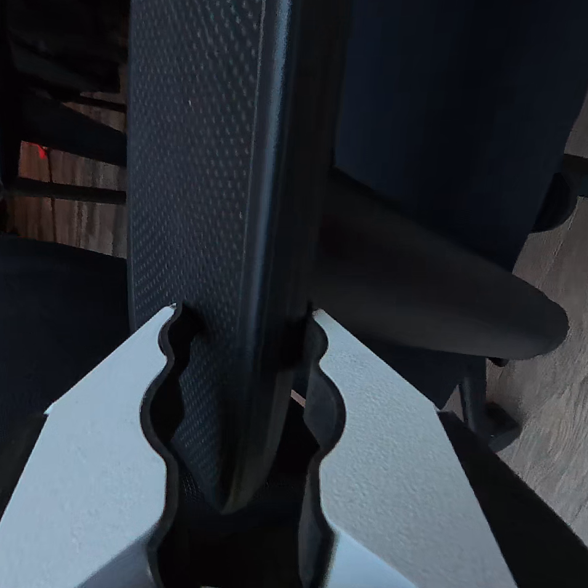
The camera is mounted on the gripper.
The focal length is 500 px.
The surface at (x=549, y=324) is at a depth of 13.2 in.
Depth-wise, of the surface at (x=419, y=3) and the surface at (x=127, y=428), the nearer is the surface at (x=127, y=428).
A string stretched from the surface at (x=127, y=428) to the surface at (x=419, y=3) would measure 11.5 in.
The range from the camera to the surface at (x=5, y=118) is 22.6 in.
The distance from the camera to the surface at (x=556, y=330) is 13.8 in.
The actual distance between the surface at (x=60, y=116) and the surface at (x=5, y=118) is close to 2.4 in.
